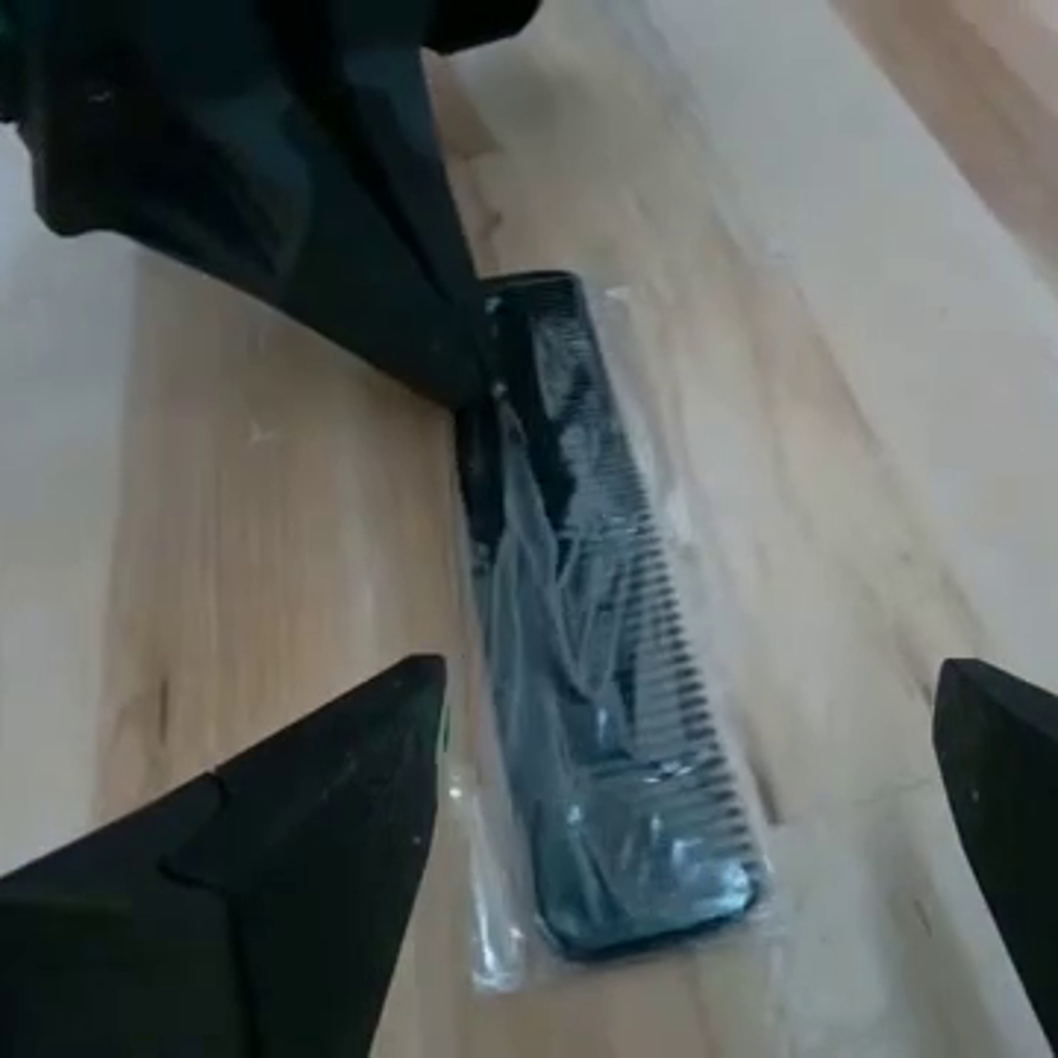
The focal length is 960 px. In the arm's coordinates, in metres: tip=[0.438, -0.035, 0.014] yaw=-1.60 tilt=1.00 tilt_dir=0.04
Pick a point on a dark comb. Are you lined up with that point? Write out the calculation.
Dark comb: pixel (618, 768)
Where the gripper would land if lowered vertically: (701, 785)
Error right in the picture ≈ -0.012 m
Error up in the picture ≈ 0.003 m
Picture right, in the arm's axes = (cos(yaw), sin(yaw)) = (cos(-1.60), sin(-1.60)) = (-0.029, -1.000)
Picture up, in the arm's axes = (-sin(yaw), cos(yaw)) = (1.000, -0.029)
Move = error right × picture right + error up × picture up = -0.012 × (-0.029, -1.000) + 0.003 × (1.000, -0.029) = (0.003, 0.012) m
Target = tip + move = (0.438, -0.035) + (0.003, 0.012) = (0.441, -0.023) m
Distance to move = √(0.003² + 0.012²) = 0.012 m
Lined up (within 0.02 m)? 0.012 < 0.02, so yes
